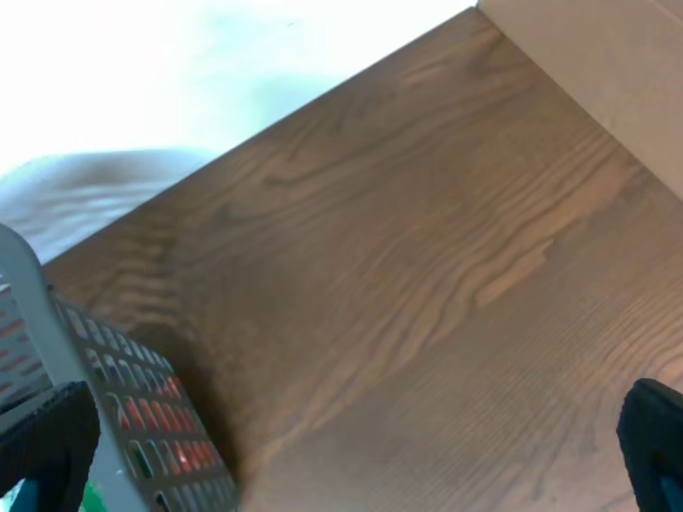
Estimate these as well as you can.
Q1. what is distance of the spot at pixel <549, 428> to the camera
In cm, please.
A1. Approx. 46.2 cm.

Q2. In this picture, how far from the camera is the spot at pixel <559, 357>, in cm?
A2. Approx. 48.2 cm.

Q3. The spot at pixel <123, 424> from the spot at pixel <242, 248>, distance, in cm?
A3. Approx. 29.3 cm.

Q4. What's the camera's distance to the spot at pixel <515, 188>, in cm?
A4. Approx. 55.3 cm.

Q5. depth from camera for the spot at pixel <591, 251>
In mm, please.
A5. Approx. 515 mm.

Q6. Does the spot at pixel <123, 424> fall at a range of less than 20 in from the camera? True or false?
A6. True.

